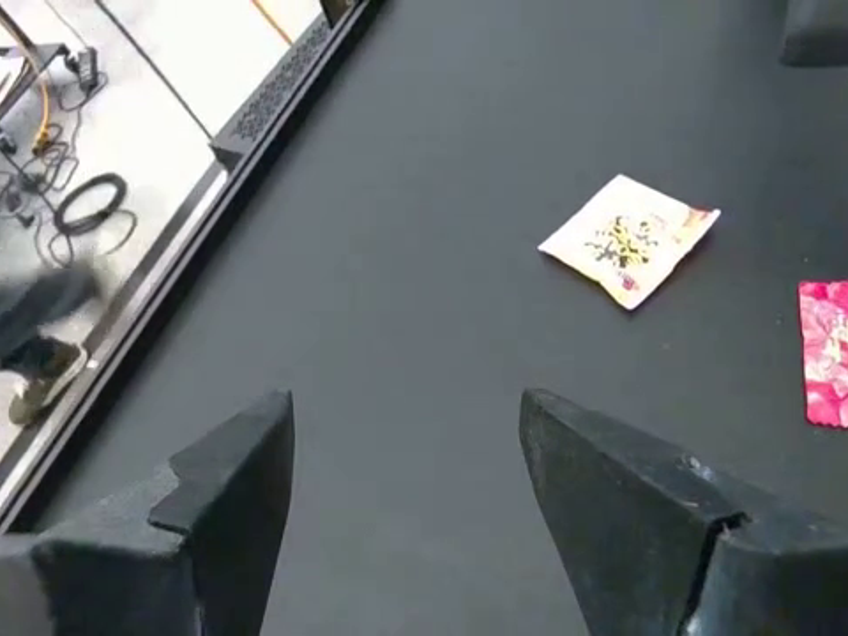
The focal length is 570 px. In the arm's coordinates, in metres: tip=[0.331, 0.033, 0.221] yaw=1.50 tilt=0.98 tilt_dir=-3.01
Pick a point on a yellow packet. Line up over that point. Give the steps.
Yellow packet: pixel (624, 239)
Where the gripper would land: (503, 603)
Error right in the picture ~ 0.106 m
Error up in the picture ~ 0.205 m
Picture right, in the arm's axes = (cos(yaw), sin(yaw)) = (cos(1.50), sin(1.50)) = (0.071, 0.997)
Picture up, in the arm's axes = (-sin(yaw), cos(yaw)) = (-0.997, 0.071)
Move = error right * picture right + error up * picture up = 0.106 * (0.071, 0.997) + 0.205 * (-0.997, 0.071) = (-0.197, 0.120) m
Goal = tip + move = (0.331, 0.033) + (-0.197, 0.120) = (0.134, 0.153) m
Length of the move = sqrt((-0.197)**2 + 0.120**2) = 0.231 m
Lined up before moving (within 0.02 m)? 0.231 >= 0.02, so no
